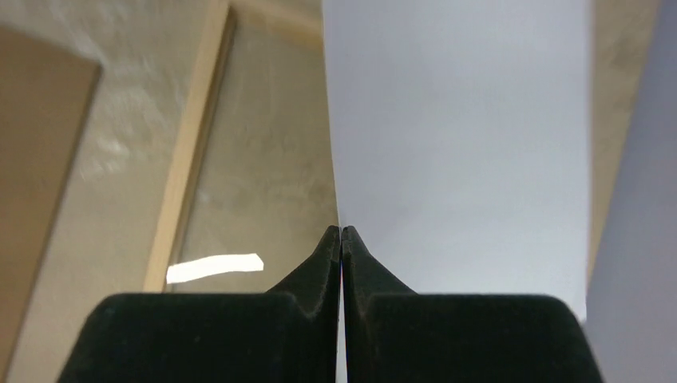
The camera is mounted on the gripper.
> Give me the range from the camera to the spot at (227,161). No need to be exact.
30 cm.
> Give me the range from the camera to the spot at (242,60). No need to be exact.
29 cm.
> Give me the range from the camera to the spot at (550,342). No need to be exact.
3 cm.
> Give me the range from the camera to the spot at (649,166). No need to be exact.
43 cm.
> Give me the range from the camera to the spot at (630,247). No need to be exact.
45 cm.
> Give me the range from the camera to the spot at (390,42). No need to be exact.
30 cm.
